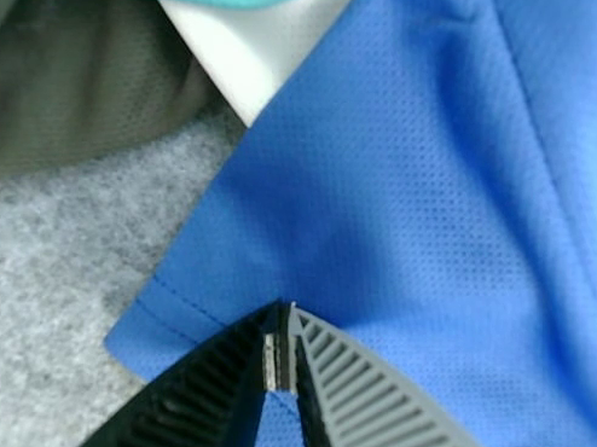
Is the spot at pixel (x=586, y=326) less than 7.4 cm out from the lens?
No
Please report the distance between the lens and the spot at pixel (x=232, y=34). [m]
That's 0.113 m.
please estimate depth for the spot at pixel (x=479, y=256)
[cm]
Roughly 12.3 cm.
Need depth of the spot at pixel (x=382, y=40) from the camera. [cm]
The spot at pixel (x=382, y=40) sits about 11.1 cm away.
